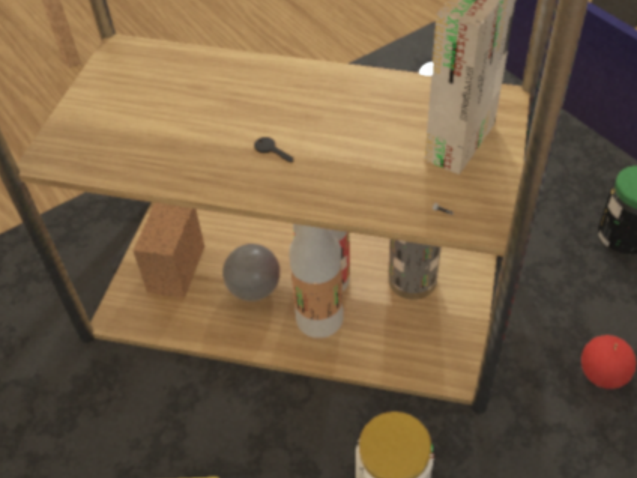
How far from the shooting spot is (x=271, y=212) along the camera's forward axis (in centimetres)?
75.2

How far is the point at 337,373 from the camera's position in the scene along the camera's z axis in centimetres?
96.7

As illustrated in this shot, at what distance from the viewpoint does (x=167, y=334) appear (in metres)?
1.01

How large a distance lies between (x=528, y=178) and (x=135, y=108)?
0.44 meters

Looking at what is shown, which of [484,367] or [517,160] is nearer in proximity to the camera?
[517,160]

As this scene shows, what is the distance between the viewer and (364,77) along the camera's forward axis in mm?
874

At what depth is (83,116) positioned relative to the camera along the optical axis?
0.85 metres

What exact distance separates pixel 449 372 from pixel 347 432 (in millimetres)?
144

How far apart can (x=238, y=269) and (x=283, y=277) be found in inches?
3.56

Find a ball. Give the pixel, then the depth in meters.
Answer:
(251, 272), 0.987 meters

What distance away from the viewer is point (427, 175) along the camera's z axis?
77.5 cm

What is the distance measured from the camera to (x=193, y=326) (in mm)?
1019

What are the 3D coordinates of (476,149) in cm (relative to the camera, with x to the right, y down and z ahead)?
(16.2, -9.1, 79.5)

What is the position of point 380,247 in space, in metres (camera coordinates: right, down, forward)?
(0.087, 0.011, 1.087)

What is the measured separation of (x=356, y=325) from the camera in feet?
3.31

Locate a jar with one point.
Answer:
(634, 209)

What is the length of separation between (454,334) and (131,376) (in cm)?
40.2
